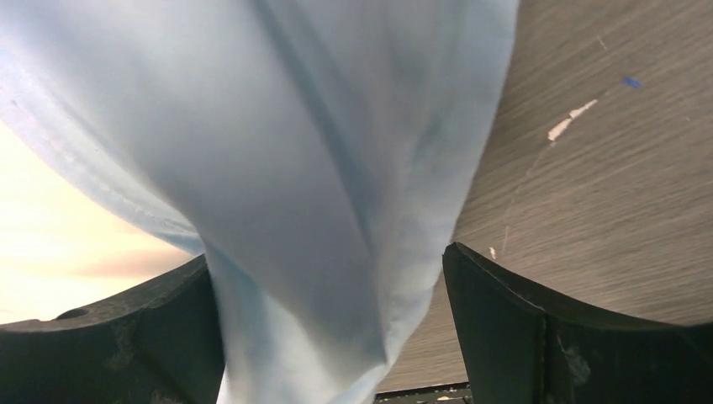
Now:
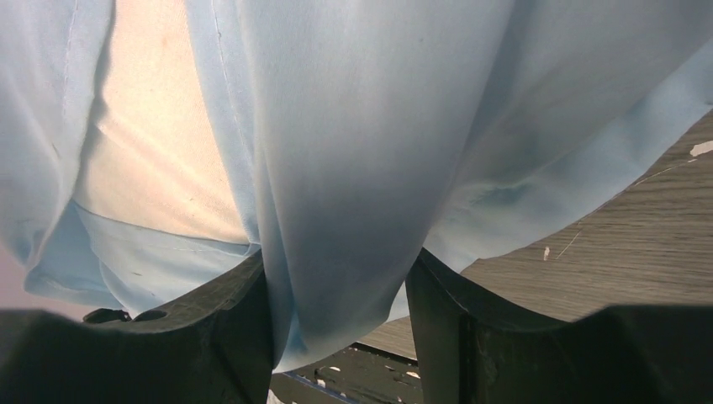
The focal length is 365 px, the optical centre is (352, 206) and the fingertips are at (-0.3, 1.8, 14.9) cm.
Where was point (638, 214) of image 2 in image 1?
[541, 195]
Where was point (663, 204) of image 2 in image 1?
[553, 181]
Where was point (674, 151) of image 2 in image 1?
[538, 141]
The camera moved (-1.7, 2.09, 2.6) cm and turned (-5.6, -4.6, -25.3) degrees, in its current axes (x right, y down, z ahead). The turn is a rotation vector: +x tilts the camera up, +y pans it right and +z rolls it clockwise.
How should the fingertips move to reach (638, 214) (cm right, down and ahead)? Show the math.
In image 1: (541, 195)
Lens distortion: small
Corrected for the turn = (541, 195) rotated by (5.6, 4.6, 25.3) degrees = (572, 251)
Shift in x = 572 - 638 = -66 px
Pixels from centre = 572 - 352 = 220 px
Depth = (focal length · move right - pixels from centre · move ahead) / shift = (365 · (-1.7) - 220 · 2.6) / (-66) = (-620.5 - 572) / (-66) = -1192.5 / (-66) = 18.1 cm
Right of the camera ≈ 14.4 cm
Down from the camera ≈ 0.4 cm
From the fingertips = (right, down, depth) - fingertips = (14.4, 0.4, 18.1) - (-0.3, 1.8, 14.9) = (14.7, -1.4, 3.2) cm
Is that point where the fingertips would close? no
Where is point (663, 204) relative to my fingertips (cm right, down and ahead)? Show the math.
In image 1: (553, 181)
Lens distortion: small
Corrected for the turn = (553, 181) rotated by (5.6, 4.6, 25.3) degrees = (591, 244)
Shift in x = 591 - 663 = -72 px
Pixels from centre = 591 - 352 = 239 px
Depth = (focal length · move right - pixels from centre · move ahead) / shift = (365 · (-1.7) - 239 · 2.6) / (-72) = (-620.5 - 621.4) / (-72) = -1241.9 / (-72) = 17.2 cm
Right of the camera ≈ 14.9 cm
Down from the camera ≈ -0.1 cm
From the fingertips = (right, down, depth) - fingertips = (14.9, -0.1, 17.2) - (-0.3, 1.8, 14.9) = (15.2, -1.9, 2.3) cm
Is that point where the fingertips would close? no
